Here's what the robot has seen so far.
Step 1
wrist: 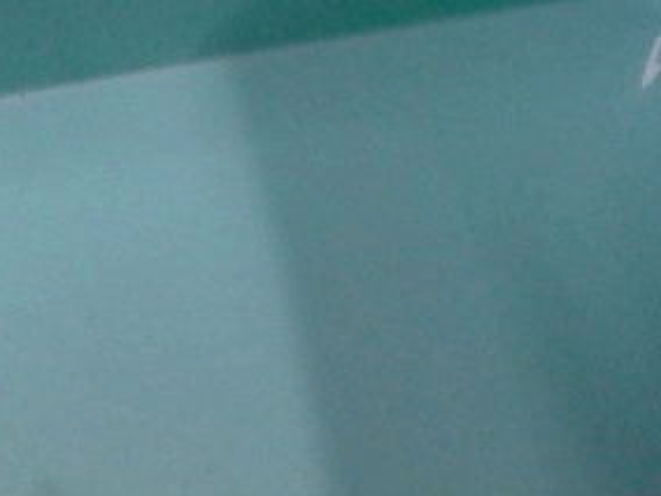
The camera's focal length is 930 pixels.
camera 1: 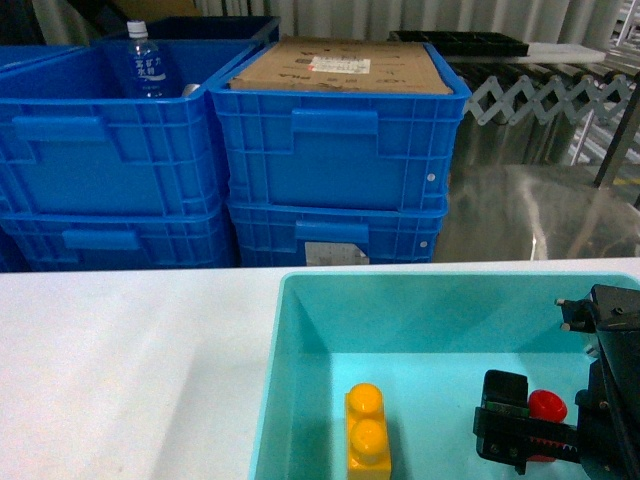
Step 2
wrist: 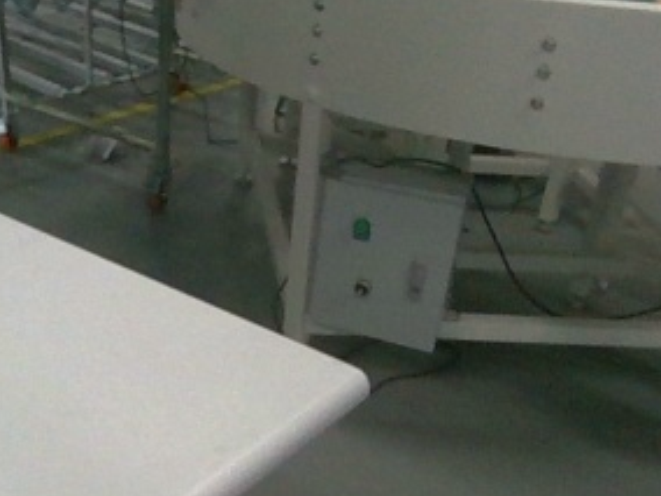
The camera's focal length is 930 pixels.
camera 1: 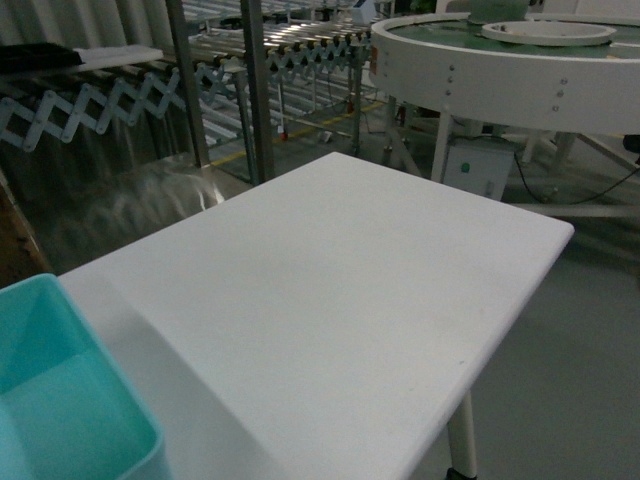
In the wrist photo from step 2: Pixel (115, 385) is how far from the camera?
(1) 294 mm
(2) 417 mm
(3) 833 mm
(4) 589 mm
(4)

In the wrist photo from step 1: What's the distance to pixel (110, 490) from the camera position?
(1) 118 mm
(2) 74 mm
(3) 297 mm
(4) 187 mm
(1)

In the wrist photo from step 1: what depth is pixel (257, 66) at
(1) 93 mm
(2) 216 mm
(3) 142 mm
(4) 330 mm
(3)

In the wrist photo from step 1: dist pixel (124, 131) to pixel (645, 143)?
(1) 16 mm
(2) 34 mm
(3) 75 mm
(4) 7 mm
(3)

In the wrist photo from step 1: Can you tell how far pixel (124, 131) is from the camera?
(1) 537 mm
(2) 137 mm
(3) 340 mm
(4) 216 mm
(2)

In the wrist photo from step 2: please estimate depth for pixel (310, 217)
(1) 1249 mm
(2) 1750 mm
(2)

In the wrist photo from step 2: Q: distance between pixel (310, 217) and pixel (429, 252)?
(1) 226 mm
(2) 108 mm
(1)

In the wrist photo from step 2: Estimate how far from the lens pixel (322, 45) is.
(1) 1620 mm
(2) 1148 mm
(1)

